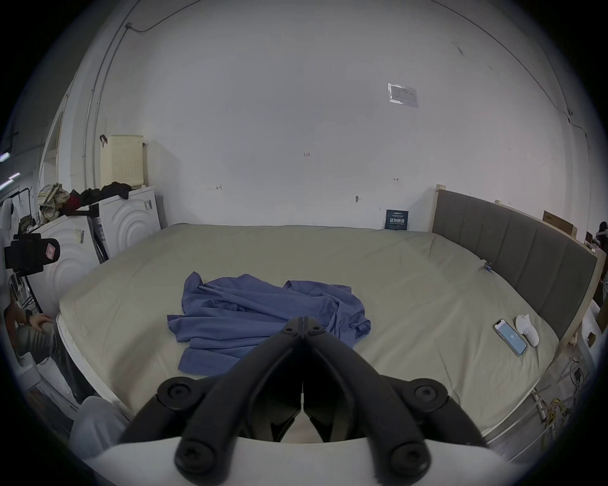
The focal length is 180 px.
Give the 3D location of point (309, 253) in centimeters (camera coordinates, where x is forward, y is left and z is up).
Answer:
(76.3, -2.4, -4.2)

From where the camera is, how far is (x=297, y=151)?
1074mm

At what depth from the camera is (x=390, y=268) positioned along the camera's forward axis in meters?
0.628

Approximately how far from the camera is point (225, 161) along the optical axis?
112.5cm

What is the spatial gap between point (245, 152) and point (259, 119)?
0.255 metres

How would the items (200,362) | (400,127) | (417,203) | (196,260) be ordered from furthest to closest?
1. (417,203)
2. (400,127)
3. (196,260)
4. (200,362)

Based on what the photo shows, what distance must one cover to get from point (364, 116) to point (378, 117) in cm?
9.9

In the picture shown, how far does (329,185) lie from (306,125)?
1.427 ft

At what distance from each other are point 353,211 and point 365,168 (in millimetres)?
304

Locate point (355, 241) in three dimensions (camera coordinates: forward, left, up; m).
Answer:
(0.896, -0.262, 0.011)

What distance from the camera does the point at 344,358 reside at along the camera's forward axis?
67 millimetres

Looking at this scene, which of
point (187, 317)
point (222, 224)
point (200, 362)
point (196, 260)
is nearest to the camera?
point (200, 362)

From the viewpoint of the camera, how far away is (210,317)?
1.217 ft

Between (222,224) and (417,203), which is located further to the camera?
(222,224)

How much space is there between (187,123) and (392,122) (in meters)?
1.524

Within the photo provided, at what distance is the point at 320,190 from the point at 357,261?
0.638 m

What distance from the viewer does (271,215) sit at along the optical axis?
124.5 cm

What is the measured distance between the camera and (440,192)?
38.18 inches

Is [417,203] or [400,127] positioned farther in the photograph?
[417,203]

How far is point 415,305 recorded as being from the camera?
17.01 inches

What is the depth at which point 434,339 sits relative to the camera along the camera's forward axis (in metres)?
0.317

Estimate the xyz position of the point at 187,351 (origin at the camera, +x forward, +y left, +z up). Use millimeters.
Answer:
(281, 245, -227)

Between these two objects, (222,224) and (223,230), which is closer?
(223,230)
